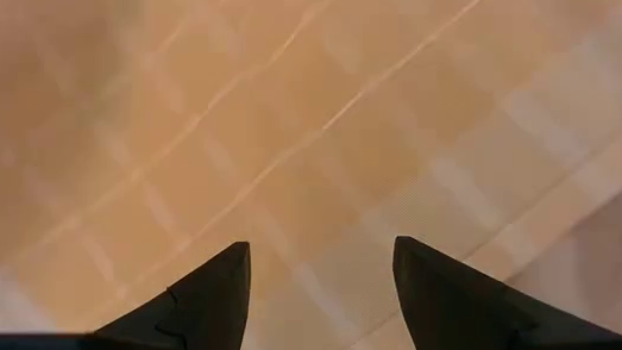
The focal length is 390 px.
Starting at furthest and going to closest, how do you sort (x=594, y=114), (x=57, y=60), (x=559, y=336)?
(x=57, y=60)
(x=594, y=114)
(x=559, y=336)

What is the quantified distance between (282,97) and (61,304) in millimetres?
123

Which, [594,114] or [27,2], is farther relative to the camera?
[27,2]

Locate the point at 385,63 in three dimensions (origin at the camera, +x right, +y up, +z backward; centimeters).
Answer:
(2.7, 4.1, -14.6)

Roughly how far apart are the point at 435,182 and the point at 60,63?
16.5 centimetres

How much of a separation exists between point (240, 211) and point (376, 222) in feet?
0.166

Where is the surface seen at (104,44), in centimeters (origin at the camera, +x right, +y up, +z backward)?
(-9.0, 5.6, -16.3)

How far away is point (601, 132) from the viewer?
133 mm

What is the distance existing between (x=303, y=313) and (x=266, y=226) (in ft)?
0.113

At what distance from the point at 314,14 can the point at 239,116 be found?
0.159 ft

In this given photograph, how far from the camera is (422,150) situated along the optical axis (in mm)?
140

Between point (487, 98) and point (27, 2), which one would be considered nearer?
point (487, 98)

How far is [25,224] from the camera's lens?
0.157 meters

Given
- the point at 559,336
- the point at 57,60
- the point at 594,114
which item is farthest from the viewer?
the point at 57,60

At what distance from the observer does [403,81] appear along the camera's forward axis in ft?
0.474

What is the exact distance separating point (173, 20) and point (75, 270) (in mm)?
111

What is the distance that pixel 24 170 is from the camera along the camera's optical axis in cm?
16.1

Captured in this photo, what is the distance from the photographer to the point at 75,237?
153mm

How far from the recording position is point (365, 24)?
0.149 metres

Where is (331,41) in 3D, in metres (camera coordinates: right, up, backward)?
(0.007, 0.051, -0.150)

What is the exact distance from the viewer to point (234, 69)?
154 millimetres

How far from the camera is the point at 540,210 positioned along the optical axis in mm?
132

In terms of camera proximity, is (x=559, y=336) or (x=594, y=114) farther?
(x=594, y=114)
